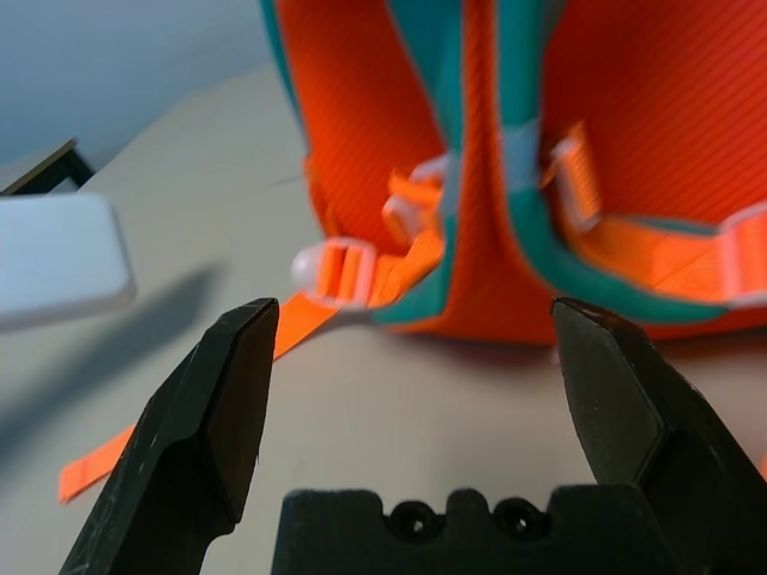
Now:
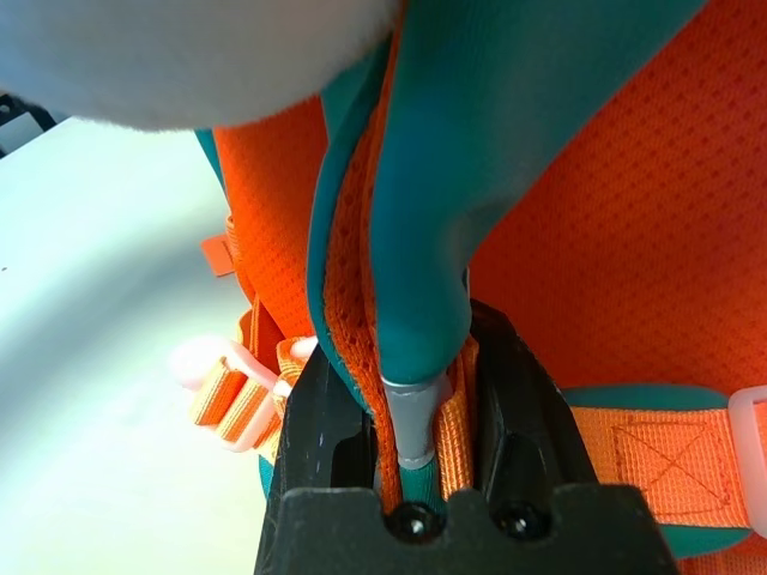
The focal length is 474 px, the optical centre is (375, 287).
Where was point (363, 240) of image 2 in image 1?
moved
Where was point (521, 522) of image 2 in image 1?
on the gripper
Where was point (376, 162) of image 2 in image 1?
moved
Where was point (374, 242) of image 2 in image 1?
moved
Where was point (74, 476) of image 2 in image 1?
out of view
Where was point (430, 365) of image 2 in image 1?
moved
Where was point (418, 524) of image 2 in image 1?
on the gripper
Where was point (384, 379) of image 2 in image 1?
moved
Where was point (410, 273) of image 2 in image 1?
moved
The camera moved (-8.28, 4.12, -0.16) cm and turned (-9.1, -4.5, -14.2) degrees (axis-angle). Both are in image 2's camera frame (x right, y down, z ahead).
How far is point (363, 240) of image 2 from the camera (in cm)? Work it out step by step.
In image 1: it moved, so can't triangulate
Depth ≈ 6.6 cm
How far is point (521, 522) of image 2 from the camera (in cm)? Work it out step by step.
In image 1: it moves with the camera, so can't triangulate
Depth ≈ 6.2 cm
